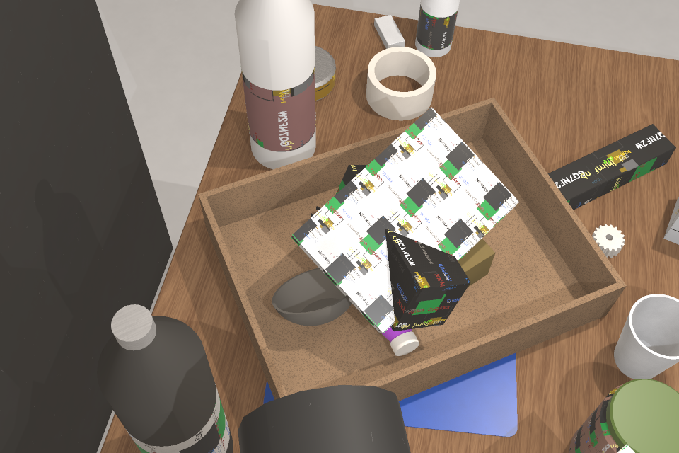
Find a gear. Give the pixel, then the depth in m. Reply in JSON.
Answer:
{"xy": [609, 240], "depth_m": 0.978}

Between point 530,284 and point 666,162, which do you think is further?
point 666,162

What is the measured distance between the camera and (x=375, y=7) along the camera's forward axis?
249.1 cm

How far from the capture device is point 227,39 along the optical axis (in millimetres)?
2403

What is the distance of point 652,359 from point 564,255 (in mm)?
182

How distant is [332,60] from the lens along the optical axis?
3.602 feet

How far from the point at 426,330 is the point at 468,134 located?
0.944ft

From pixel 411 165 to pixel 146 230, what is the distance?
1.061m

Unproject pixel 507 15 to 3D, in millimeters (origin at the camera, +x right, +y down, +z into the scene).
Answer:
(534, -669, 2481)

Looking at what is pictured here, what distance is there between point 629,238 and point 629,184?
0.087 meters

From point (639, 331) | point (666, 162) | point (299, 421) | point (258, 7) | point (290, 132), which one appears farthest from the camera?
point (666, 162)

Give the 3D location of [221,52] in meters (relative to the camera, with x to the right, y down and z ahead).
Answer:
(-0.360, -0.530, 2.373)

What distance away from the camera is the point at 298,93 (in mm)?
920

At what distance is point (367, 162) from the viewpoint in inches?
39.40

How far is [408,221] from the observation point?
2.760 feet

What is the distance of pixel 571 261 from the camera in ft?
3.109

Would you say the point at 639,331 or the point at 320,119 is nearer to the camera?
the point at 639,331

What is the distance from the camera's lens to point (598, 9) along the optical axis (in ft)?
8.215
